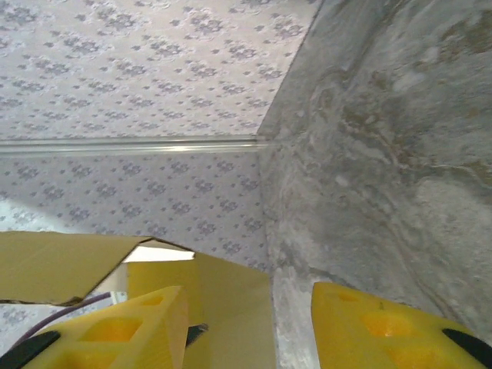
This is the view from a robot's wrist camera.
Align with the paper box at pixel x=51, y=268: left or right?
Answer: left
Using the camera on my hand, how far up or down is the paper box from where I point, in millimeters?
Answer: up 17
